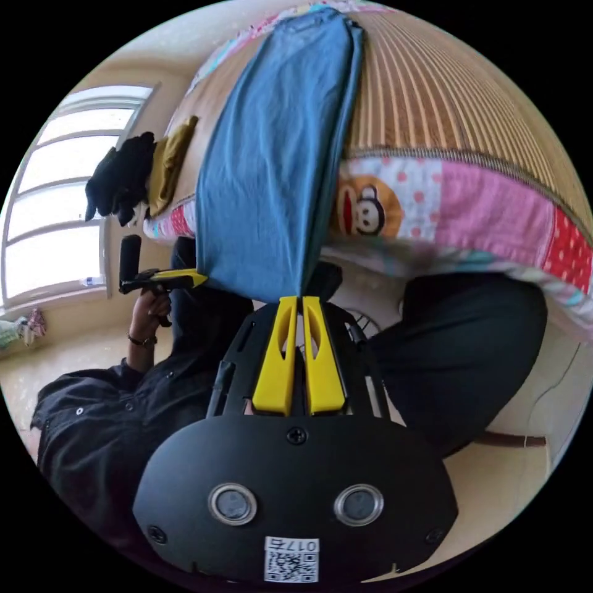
**Question:** Of the two, the surface at column 346, row 167 and the surface at column 362, row 293, which one is farther back?
**Answer:** The surface at column 362, row 293

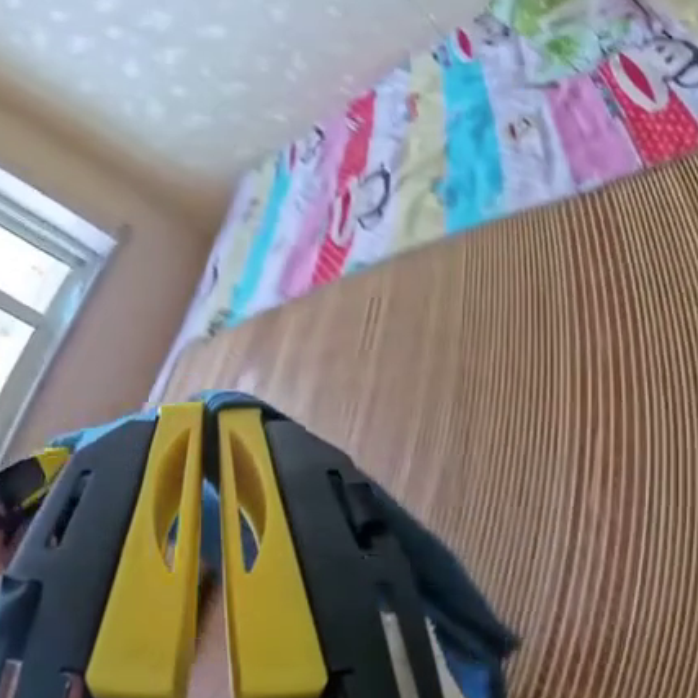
**Question:** Of the two, the surface at column 164, row 58 and the surface at column 77, row 232, which one is farther back?
**Answer:** The surface at column 77, row 232

